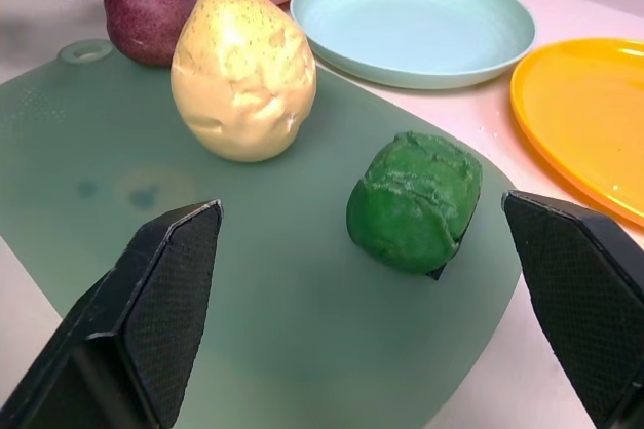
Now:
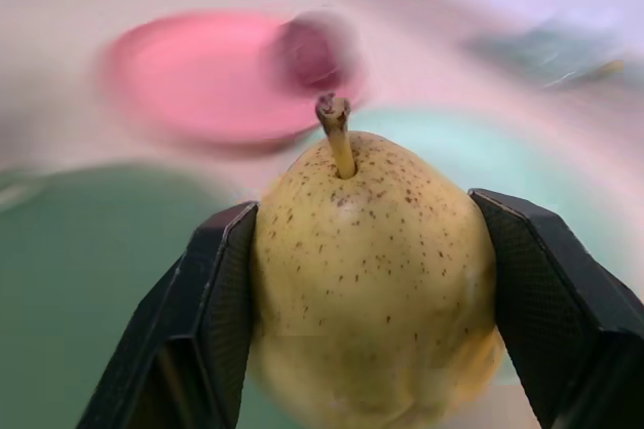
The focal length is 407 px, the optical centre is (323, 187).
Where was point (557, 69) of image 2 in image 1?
out of view
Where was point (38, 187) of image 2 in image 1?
[100, 52]
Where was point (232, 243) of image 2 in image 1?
on the gripper
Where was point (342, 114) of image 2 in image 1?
moved
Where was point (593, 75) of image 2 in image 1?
out of view
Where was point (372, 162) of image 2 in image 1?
moved
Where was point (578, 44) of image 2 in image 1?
out of view
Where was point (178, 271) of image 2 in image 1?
on the gripper
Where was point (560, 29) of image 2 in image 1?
out of view
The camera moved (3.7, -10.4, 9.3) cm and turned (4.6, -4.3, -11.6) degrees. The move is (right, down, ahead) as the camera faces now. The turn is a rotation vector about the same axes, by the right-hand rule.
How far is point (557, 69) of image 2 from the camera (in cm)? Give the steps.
In image 1: out of view, so can't triangulate
Depth ~ 42.9 cm
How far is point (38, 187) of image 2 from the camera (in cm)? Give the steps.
In image 1: (100, 52)
Lens distortion: small
Corrected for the turn = (100, 52) rotated by (-4.6, 4.3, 11.6) degrees = (169, 55)
Parallax in y = 55 - 187 = -132 px
Pixels from centre = 55 - 187 = -132 px
Depth = (focal length * move down - pixels from centre * move ahead) / parallax = (407 * (-10.4) - (-132) * 9.3) / (-132) = (-4232.8 - (-1227.6)) / (-132) = -3005.2 / (-132) = 22.8 cm
